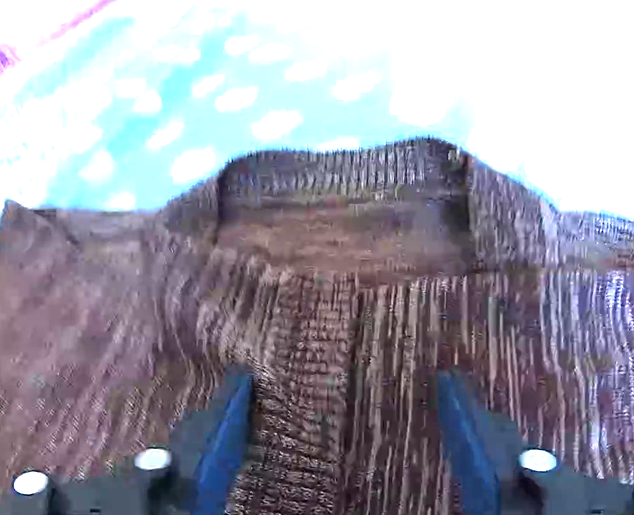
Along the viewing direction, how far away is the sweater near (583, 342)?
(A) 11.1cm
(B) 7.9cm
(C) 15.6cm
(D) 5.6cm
A
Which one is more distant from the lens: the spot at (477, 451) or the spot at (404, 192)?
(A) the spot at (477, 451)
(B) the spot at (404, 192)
B
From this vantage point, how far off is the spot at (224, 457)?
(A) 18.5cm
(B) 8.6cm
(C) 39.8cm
B
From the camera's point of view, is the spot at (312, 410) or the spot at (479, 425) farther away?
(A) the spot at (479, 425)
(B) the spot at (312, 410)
B
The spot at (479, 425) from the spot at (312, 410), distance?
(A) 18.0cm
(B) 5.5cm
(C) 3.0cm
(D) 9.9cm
B
